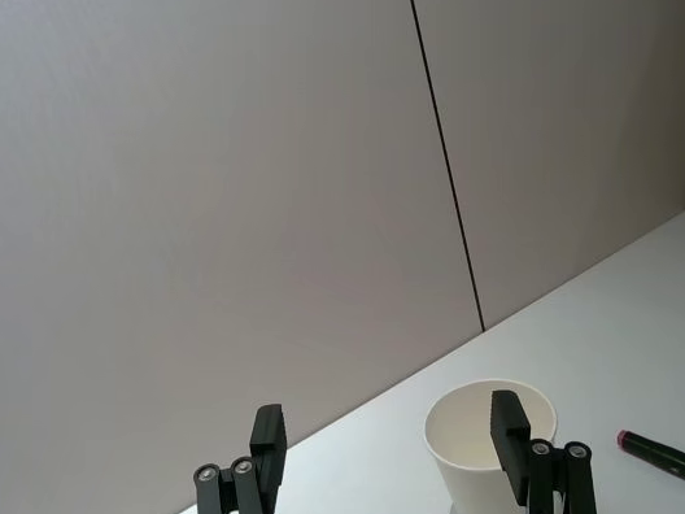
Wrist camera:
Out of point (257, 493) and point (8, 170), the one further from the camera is point (8, 170).
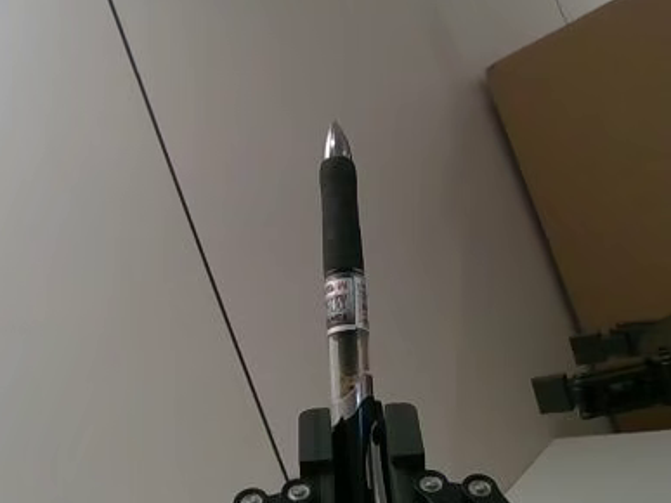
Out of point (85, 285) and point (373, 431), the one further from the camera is point (85, 285).
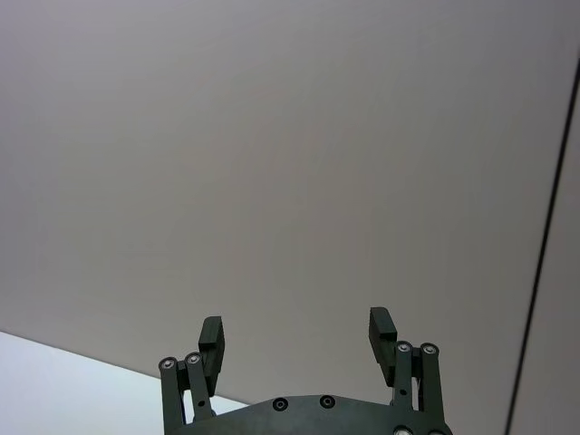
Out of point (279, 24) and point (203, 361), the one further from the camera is point (279, 24).
